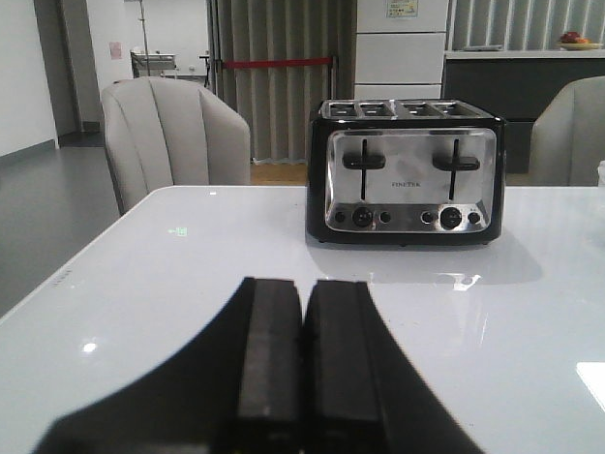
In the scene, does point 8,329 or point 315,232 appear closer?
point 8,329

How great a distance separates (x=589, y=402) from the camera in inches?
14.68

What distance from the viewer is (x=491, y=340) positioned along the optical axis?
449 millimetres

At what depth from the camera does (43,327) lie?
48.3 centimetres

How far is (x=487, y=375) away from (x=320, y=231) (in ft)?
0.969

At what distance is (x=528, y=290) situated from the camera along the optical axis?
53.4 cm

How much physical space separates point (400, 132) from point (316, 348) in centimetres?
53.2

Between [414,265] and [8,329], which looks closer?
[8,329]

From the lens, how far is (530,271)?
576mm

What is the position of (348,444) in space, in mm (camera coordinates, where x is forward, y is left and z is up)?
(69, -7, -31)

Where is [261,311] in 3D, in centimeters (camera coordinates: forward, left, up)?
(10.1, 0.9, -1.8)

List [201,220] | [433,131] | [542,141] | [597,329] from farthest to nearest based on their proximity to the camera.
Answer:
[542,141], [201,220], [433,131], [597,329]

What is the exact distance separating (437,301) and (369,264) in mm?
110

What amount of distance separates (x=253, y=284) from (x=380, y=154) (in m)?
0.512

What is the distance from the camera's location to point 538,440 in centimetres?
33.9

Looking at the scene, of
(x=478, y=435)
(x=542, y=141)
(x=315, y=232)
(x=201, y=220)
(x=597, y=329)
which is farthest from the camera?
(x=542, y=141)

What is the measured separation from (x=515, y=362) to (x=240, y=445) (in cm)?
40.7

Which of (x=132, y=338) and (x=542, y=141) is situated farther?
(x=542, y=141)

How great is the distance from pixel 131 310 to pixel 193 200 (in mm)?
364

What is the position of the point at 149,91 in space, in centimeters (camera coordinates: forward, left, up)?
(150.8, 48.8, 43.3)

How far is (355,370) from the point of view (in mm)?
82

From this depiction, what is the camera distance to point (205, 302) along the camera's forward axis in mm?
523

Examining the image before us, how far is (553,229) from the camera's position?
69.8 cm
